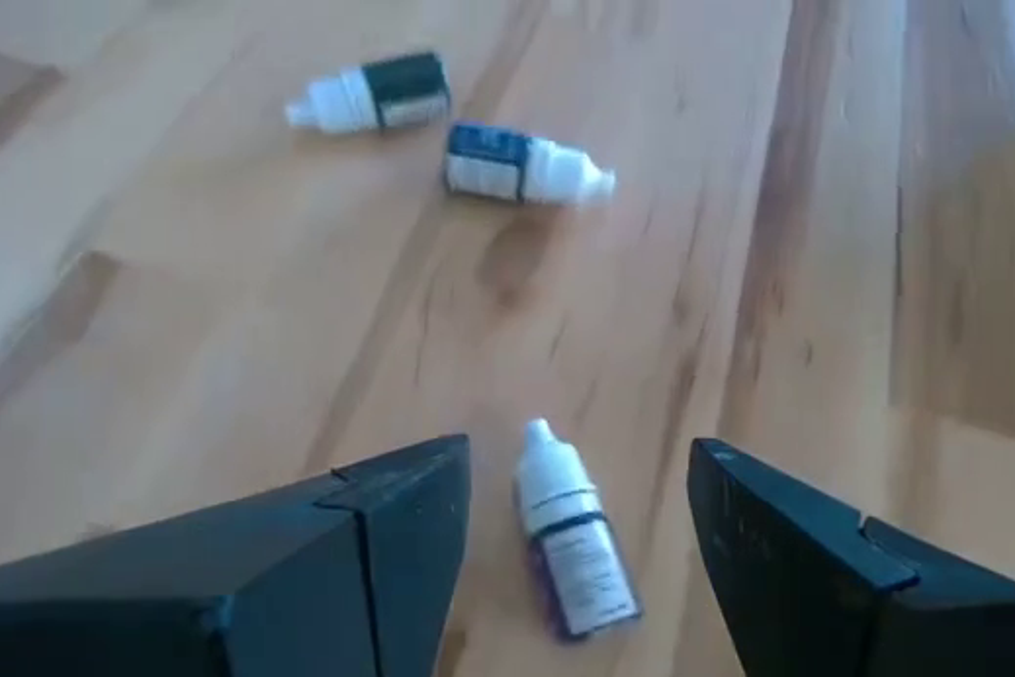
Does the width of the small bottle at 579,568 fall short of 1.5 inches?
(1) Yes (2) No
(1) Yes
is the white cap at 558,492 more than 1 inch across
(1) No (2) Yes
(1) No
